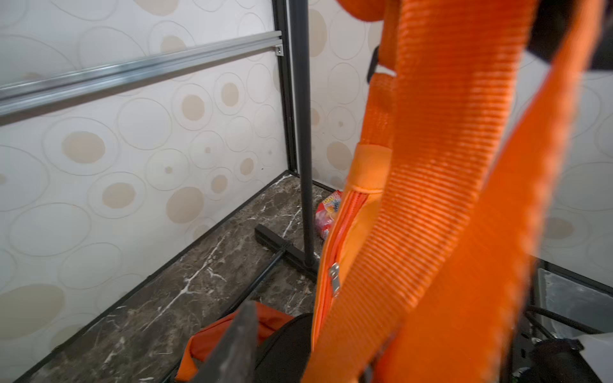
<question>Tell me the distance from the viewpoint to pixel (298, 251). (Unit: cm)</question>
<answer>54.5</answer>
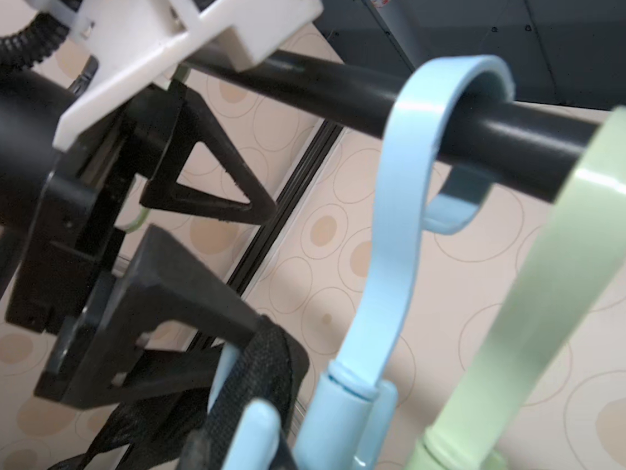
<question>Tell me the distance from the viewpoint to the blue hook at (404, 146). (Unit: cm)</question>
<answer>7.5</answer>
